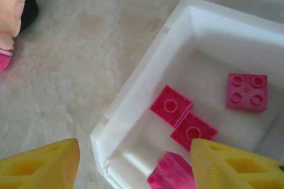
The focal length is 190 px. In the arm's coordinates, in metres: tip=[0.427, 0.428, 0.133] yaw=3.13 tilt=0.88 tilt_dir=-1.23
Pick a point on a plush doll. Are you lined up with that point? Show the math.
Plush doll: at (2, 15)
Where the gripper would land if lowered straight down: (177, 147)
Gap right in the picture ~ -0.246 m
Gap up in the picture ~ 0.197 m
Picture right, in the arm's axes = (cos(yaw), sin(yaw)) = (cos(3.13), sin(3.13)) = (-1.000, 0.012)
Picture up, in the arm's axes = (-sin(yaw), cos(yaw)) = (-0.012, -1.000)
Move = gap right * picture right + gap up * picture up = -0.246 * (-1.000, 0.012) + 0.197 * (-0.012, -1.000) = (0.244, -0.200) m
Goal = tip + move = (0.427, 0.428) + (0.244, -0.200) = (0.671, 0.228) m
Distance to move = sqrt(0.244**2 + (-0.200)**2) = 0.315 m
Lined up (within 0.02 m)? 0.315 >= 0.02, so no
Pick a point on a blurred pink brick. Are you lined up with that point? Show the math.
Blurred pink brick: at (170, 172)
Where the gripper would land if lowered straight down: (177, 147)
Gap right in the picture ~ 0.002 m
Gap up in the picture ~ -0.019 m
Picture right, in the arm's axes = (cos(yaw), sin(yaw)) = (cos(3.13), sin(3.13)) = (-1.000, 0.012)
Picture up, in the arm's axes = (-sin(yaw), cos(yaw)) = (-0.012, -1.000)
Move = gap right * picture right + gap up * picture up = 0.002 * (-1.000, 0.012) + (-0.019) * (-0.012, -1.000) = (-0.002, 0.019) m
Goal = tip + move = (0.427, 0.428) + (-0.002, 0.019) = (0.425, 0.447) m
Distance to move = sqrt((-0.002)**2 + 0.019**2) = 0.019 m
Lined up (within 0.02 m)? 0.019 < 0.02, so yes
